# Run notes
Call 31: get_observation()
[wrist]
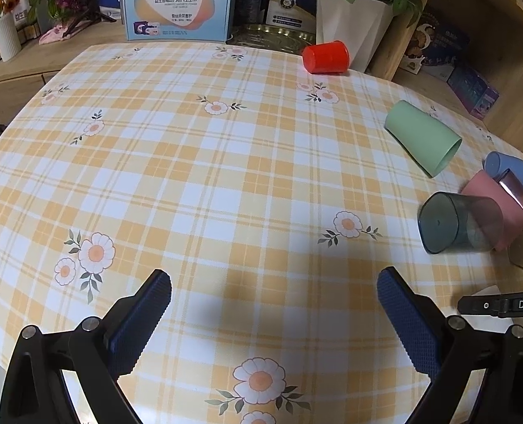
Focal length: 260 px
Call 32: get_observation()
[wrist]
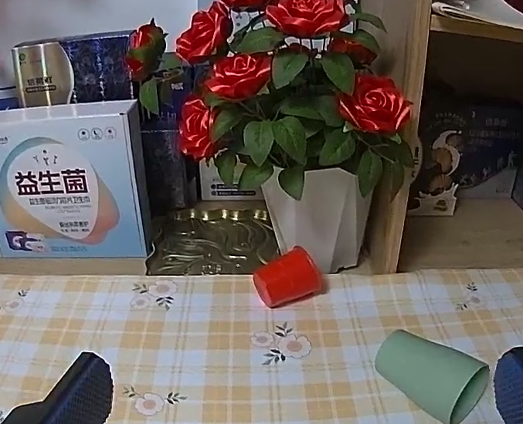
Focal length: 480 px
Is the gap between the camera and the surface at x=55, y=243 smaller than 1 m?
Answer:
yes
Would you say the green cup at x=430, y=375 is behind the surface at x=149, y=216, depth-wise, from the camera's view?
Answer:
no
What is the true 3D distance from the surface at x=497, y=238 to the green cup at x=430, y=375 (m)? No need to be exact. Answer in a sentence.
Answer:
distance from the surface at x=497, y=238 to the green cup at x=430, y=375 is roughly 0.45 m
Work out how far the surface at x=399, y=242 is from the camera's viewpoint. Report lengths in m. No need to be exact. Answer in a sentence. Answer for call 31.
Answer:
Along the camera's viewing axis, the surface at x=399, y=242 is 0.24 m out.
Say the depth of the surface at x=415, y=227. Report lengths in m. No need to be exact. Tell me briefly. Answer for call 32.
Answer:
The camera depth at the surface at x=415, y=227 is 0.79 m.
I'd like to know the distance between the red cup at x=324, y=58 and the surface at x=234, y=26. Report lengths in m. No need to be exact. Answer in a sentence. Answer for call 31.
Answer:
distance from the red cup at x=324, y=58 to the surface at x=234, y=26 is roughly 0.32 m
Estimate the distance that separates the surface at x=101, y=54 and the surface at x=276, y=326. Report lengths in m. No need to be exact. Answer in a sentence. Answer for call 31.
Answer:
The real-world distance between the surface at x=101, y=54 and the surface at x=276, y=326 is approximately 0.57 m.
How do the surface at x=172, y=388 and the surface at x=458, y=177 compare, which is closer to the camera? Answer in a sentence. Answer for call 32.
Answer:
Of the surface at x=172, y=388 and the surface at x=458, y=177, the shallower in depth is the surface at x=172, y=388.
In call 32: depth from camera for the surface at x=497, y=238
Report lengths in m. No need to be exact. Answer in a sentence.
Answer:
From the lens, the surface at x=497, y=238 is about 0.76 m away.
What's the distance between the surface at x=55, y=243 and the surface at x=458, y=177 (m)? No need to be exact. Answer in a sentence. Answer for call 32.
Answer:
The distance from the surface at x=55, y=243 to the surface at x=458, y=177 is 0.69 m.
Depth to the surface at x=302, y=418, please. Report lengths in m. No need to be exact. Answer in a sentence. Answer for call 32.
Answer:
Measured from the camera, the surface at x=302, y=418 is 0.43 m away.
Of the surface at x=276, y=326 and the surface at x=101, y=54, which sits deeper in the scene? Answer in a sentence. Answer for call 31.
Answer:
From the camera's viewpoint, the farther of the surface at x=276, y=326 and the surface at x=101, y=54 is the surface at x=101, y=54.
